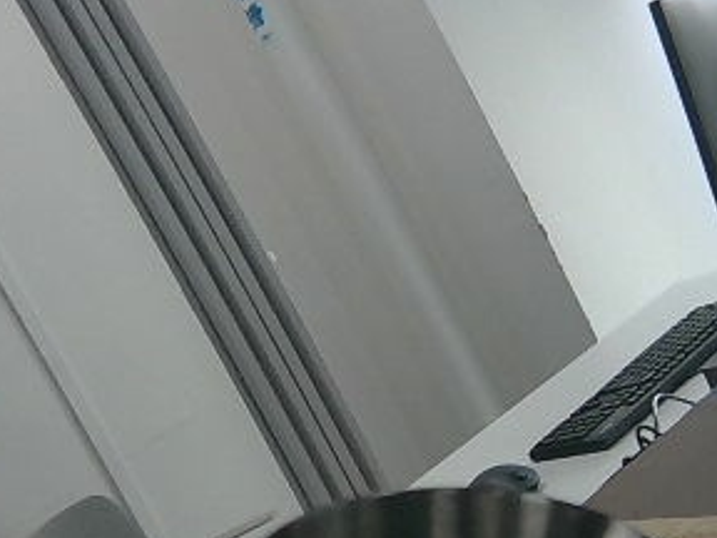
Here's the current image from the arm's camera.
Can you tell me whether pixel (170, 178) or pixel (436, 504) is closer to the camera? pixel (436, 504)
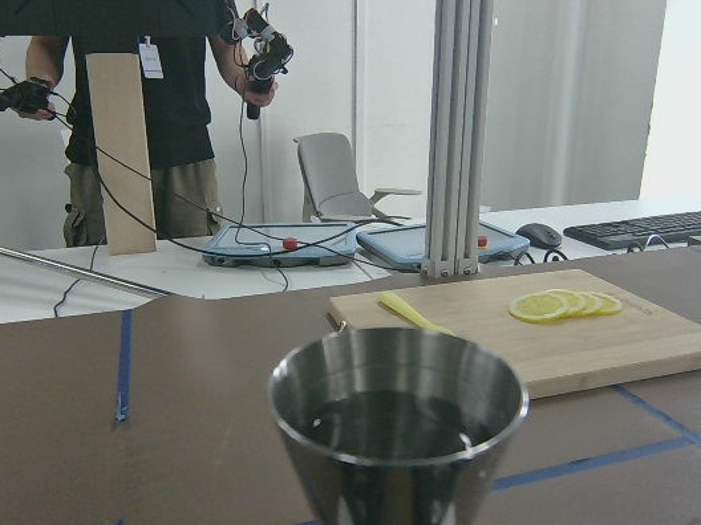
Can you tell me whether pixel (7, 264) or pixel (450, 228) is closer to the camera? pixel (450, 228)
